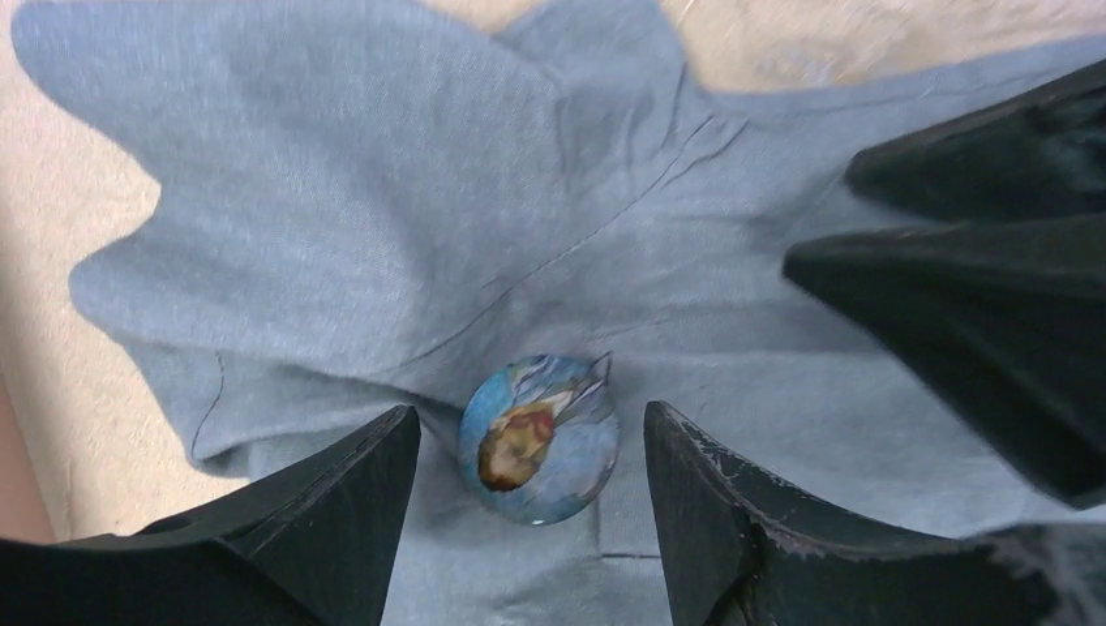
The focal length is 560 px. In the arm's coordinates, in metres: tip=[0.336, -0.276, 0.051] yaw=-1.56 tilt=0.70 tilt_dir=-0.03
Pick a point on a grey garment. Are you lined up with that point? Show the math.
Grey garment: pixel (462, 201)
Where the gripper would land if lowered vertically: (532, 413)
Error right in the picture ≈ -0.017 m
Error up in the picture ≈ 0.055 m
Picture right, in the arm's axes = (cos(yaw), sin(yaw)) = (cos(-1.56), sin(-1.56)) = (0.011, -1.000)
Picture up, in the arm's axes = (-sin(yaw), cos(yaw)) = (1.000, 0.011)
Move = error right × picture right + error up × picture up = -0.017 × (0.011, -1.000) + 0.055 × (1.000, 0.011) = (0.055, 0.018) m
Target = tip + move = (0.336, -0.276) + (0.055, 0.018) = (0.391, -0.258) m
Distance to move = √(0.055² + 0.018²) = 0.058 m
Lined up (within 0.02 m)? 0.058 ≥ 0.02, so no
